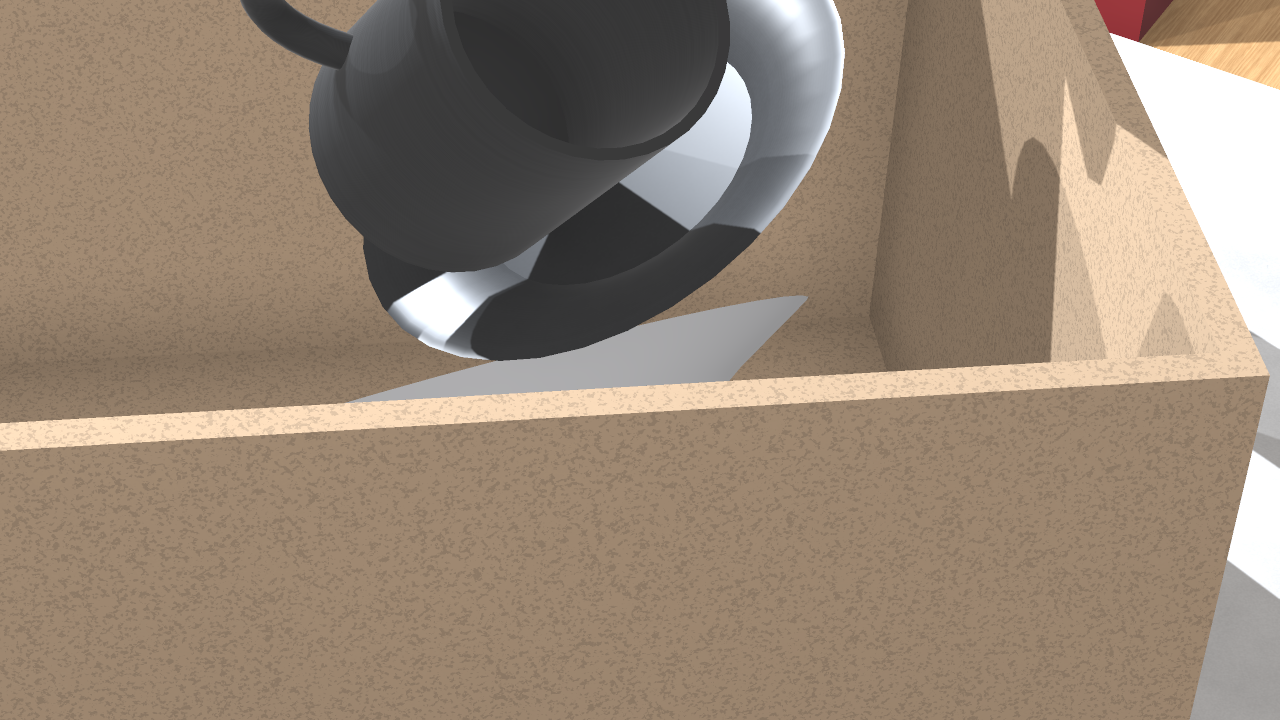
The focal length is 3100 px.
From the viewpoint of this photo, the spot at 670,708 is 29 inches away.
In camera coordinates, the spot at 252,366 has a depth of 40 inches.
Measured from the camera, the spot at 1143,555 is 28 inches away.
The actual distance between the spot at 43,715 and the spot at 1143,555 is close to 10 inches.
